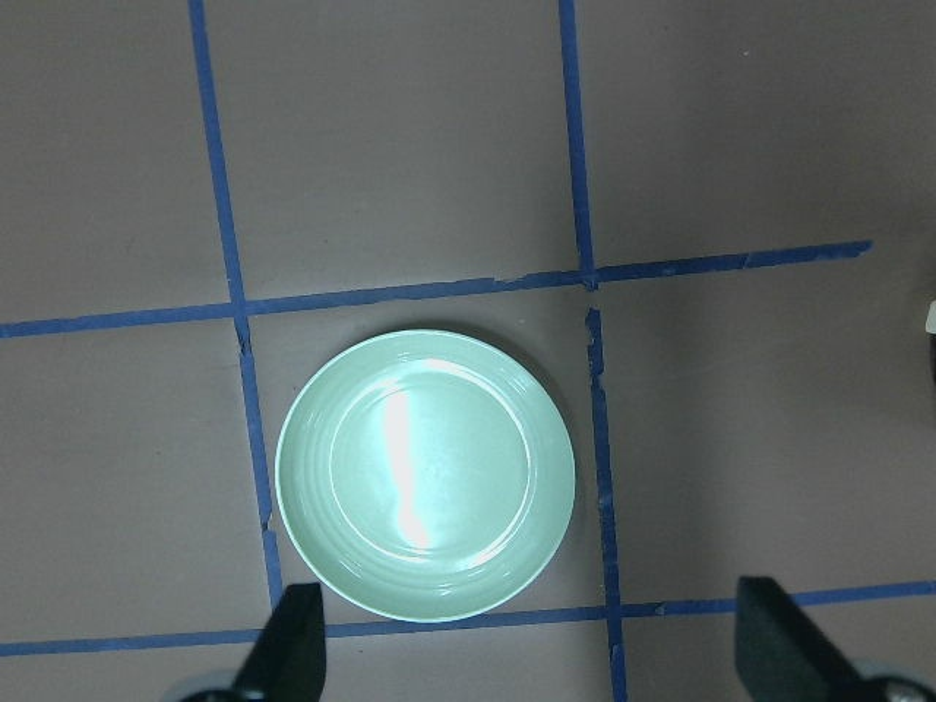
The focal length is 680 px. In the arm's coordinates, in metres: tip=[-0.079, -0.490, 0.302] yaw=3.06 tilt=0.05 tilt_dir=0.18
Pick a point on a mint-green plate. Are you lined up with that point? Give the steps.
Mint-green plate: pixel (424, 476)
Spot straight below the gripper: (511, 383)
Error right in the image ~ -0.061 m
Error up in the image ~ -0.067 m
Image right, in the arm's axes = (cos(yaw), sin(yaw)) = (cos(3.06), sin(3.06)) = (-0.997, 0.082)
Image up, in the arm's axes = (-sin(yaw), cos(yaw)) = (-0.082, -0.997)
Move = error right * image right + error up * image up = -0.061 * (-0.997, 0.082) + (-0.067) * (-0.082, -0.997) = (0.066, 0.062) m
Target = tip + move = (-0.079, -0.490) + (0.066, 0.062) = (-0.013, -0.428) m
Distance to move = sqrt(0.066**2 + 0.062**2) = 0.091 m
Lined up (within 0.02 m)? 0.091 >= 0.02, so no
